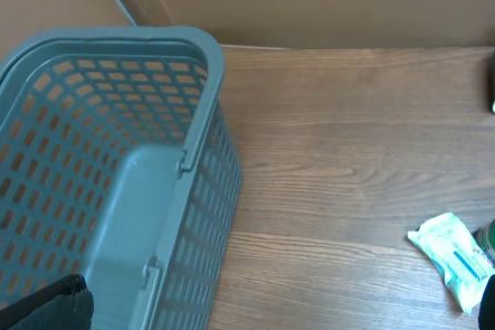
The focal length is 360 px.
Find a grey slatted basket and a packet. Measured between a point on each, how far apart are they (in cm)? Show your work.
Grey slatted basket: pixel (86, 188), depth ≈ 59.0 cm
Packet: pixel (441, 238), depth ≈ 51.7 cm
Gap in the image plane ≈ 54.9 cm
Depth gap = 59.0 - 51.7 = 7.3 cm
Straight-line distance = sqrt(gap in the image plane^2 + depth gap^2) = sqrt(54.9^2 + 7.3^2) = 55.4 cm
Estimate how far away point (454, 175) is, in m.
0.563
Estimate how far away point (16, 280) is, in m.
0.483
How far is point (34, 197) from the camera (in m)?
0.495
